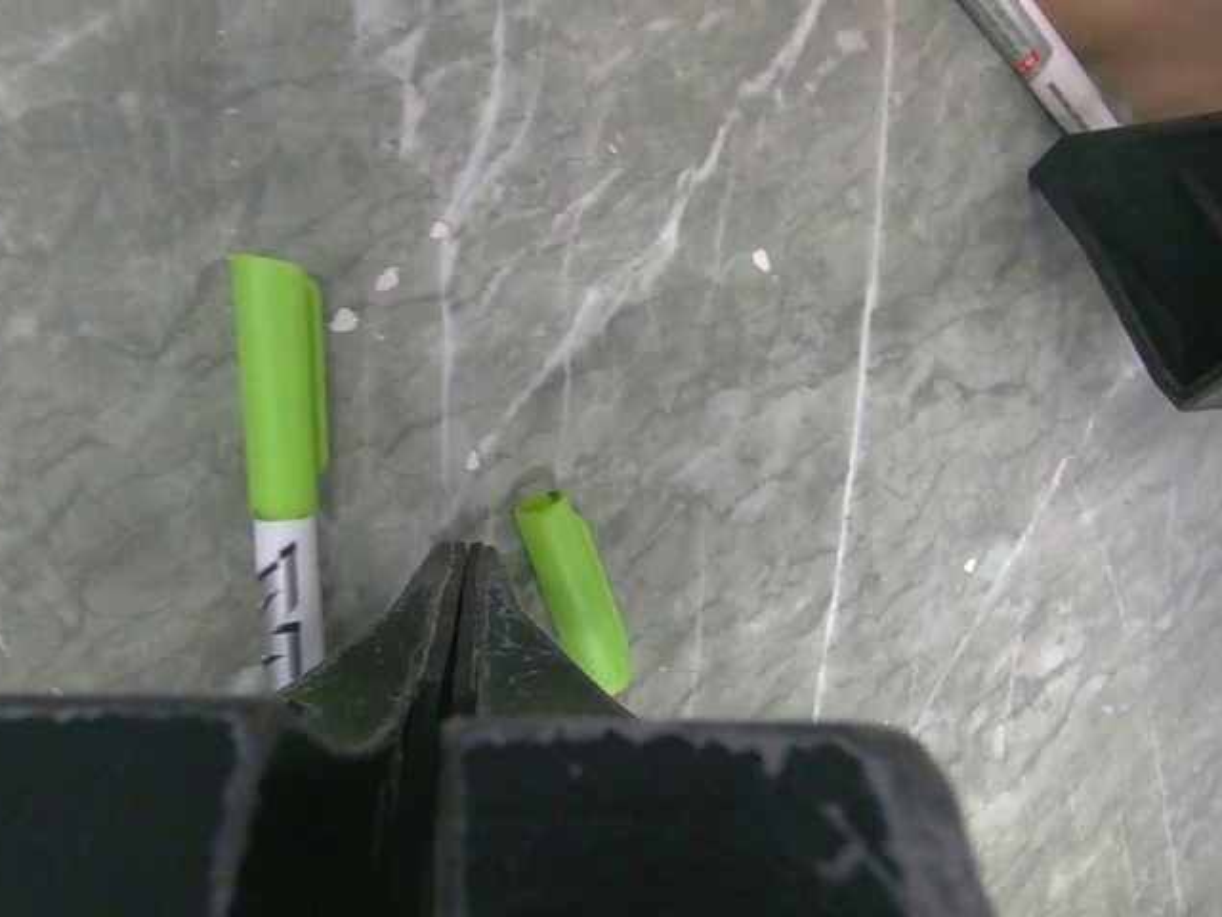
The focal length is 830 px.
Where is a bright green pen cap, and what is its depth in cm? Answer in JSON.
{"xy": [558, 543], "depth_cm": 15.7}
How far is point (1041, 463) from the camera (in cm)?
22.9
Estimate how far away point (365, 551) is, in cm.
15.1
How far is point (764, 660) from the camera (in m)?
0.195
